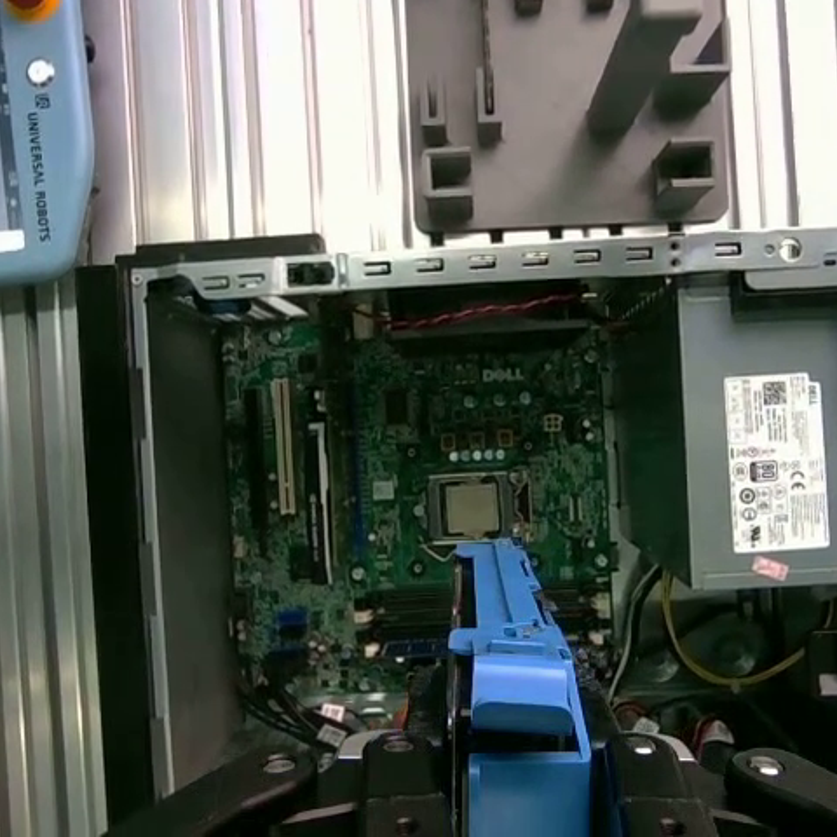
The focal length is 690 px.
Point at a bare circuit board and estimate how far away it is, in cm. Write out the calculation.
Position in the image: (377, 454)
Edges: (231, 515), (608, 505)
Apparent size = sqrt((608 - 231)^2 + (515 - 505)^2) = 377 px
True size ≈ 24.3 cm
Distance from the camera = focal length * true size / apparent size = 690 * 24.3 / 377 = 44.5 cm
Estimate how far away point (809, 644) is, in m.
0.306
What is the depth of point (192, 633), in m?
0.345
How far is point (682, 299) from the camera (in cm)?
30.2
